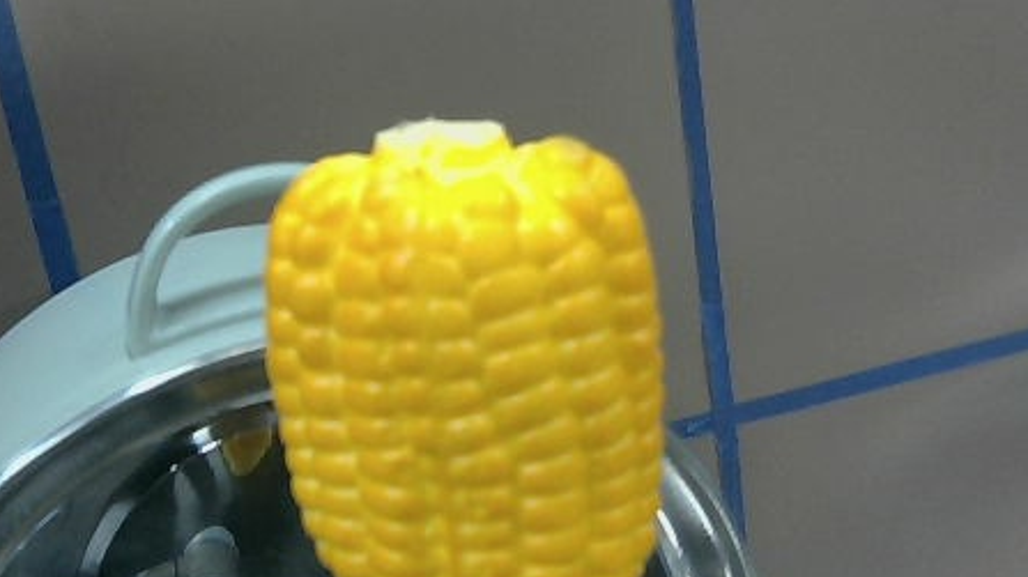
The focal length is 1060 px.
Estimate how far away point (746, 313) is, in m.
0.43
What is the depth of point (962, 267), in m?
0.46
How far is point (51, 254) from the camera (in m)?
0.35
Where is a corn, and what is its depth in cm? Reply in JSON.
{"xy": [468, 442], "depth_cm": 11.4}
